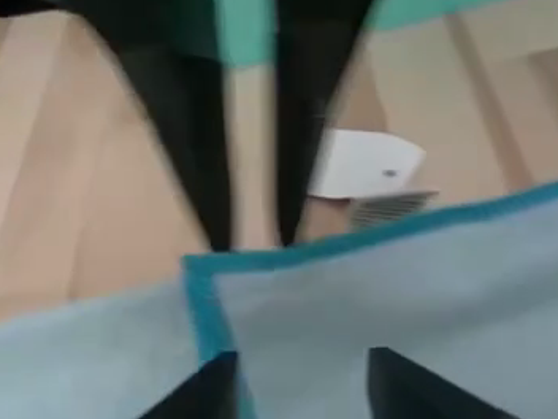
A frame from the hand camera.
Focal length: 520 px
**Question:** hmm, the light blue microfiber towel at (557, 292)... left of my hand or right?
A) left
B) right
**Answer:** B

**Question:** Tell me how far into the scene the light blue microfiber towel at (557, 292) sits, measured from the camera.
A) 0.074 m
B) 0.153 m
**Answer:** B

